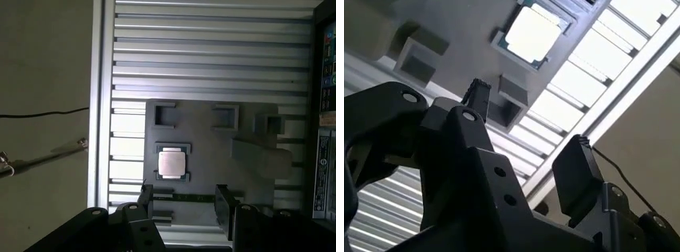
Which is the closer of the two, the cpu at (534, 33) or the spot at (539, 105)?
The cpu at (534, 33).
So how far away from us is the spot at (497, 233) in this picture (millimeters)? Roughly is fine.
Approximately 68mm.
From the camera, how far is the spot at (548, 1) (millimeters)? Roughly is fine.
Approximately 286mm.
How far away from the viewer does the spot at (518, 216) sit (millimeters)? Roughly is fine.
Approximately 75mm.
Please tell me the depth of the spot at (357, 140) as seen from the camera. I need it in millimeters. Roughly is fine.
Approximately 81mm.
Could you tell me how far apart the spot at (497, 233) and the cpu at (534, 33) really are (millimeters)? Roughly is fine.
Approximately 252mm.
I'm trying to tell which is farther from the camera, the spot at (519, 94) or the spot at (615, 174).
The spot at (615, 174).
